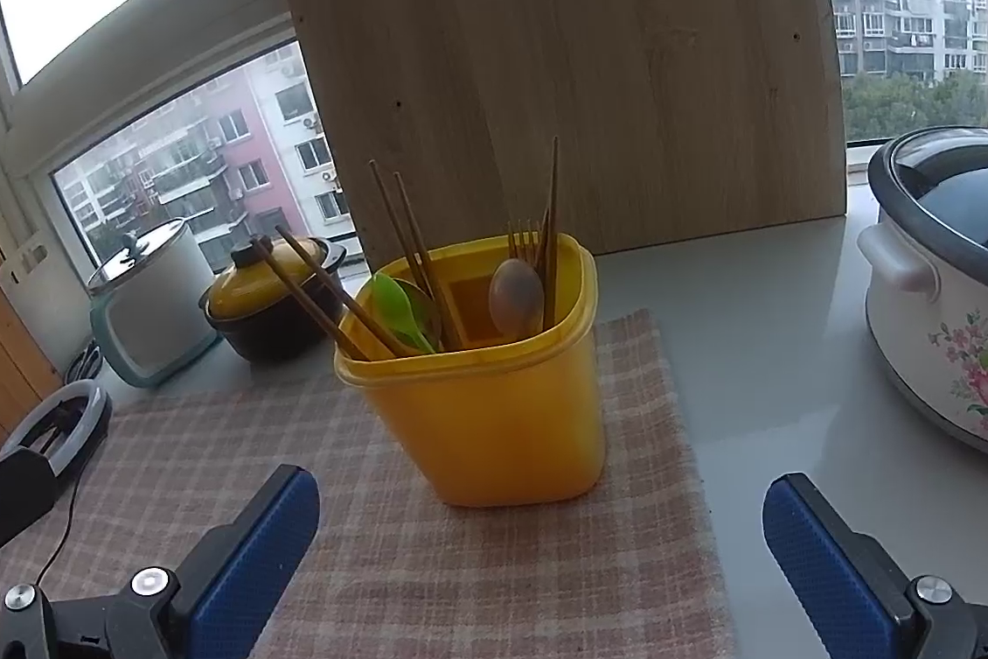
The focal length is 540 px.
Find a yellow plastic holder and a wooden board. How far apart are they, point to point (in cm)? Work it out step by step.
Yellow plastic holder: at (500, 424), depth ≈ 28.0 cm
Wooden board: at (642, 10), depth ≈ 45.4 cm
Gap in the image plane ≈ 37.1 cm
Depth gap = 45.4 − 28.0 = 17.4 cm
Straight-line distance = √(gap in the image plane² + depth gap²) = √(37.1² + 17.4²) = 41.0 cm
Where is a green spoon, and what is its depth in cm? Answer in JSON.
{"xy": [389, 302], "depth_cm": 32.7}
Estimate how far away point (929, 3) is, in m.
0.504
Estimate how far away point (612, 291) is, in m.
0.520
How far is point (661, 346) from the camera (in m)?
0.431
